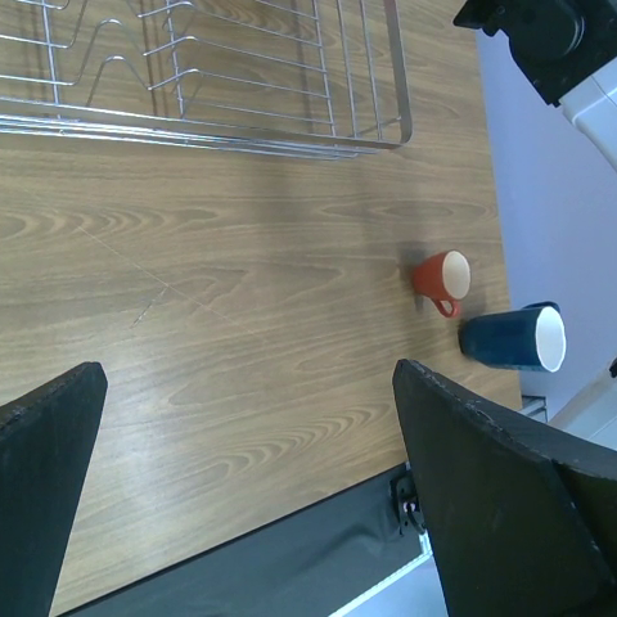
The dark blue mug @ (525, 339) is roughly 3.0 inches across.
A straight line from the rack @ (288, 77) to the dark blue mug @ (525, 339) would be 17.0 inches long.
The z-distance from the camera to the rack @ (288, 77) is 21.9 inches.
